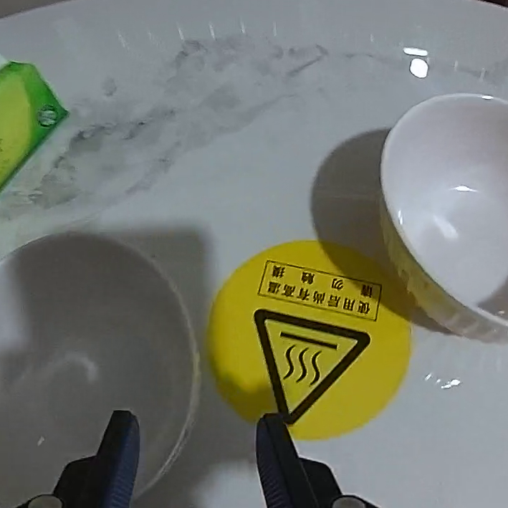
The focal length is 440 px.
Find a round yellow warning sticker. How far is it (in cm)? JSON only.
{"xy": [308, 342], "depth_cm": 19.9}
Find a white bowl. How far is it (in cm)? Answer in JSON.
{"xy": [495, 219], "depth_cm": 19.7}
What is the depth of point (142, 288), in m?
0.179
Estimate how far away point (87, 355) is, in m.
0.220
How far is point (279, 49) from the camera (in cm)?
27.2
